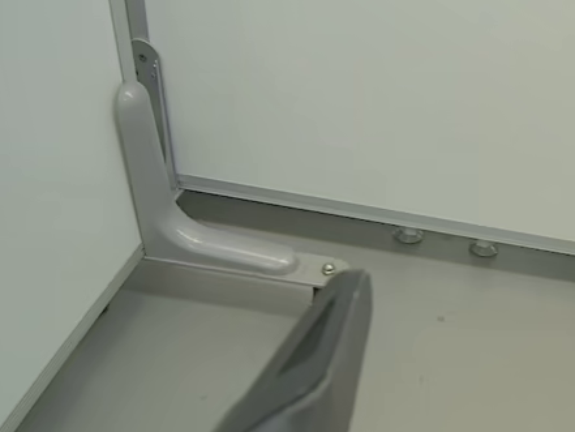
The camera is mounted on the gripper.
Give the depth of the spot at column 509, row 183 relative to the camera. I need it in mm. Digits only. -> 749
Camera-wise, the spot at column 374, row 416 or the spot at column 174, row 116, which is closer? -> spot at column 374, row 416
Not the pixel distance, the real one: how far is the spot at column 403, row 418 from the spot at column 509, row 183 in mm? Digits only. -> 311
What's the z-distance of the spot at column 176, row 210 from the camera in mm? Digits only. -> 751
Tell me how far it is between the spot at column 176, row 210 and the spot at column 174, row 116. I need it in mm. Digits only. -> 144
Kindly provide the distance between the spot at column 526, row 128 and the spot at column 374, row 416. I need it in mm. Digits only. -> 368
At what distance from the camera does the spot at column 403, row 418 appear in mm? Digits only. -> 656
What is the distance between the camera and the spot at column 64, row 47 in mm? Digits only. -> 593
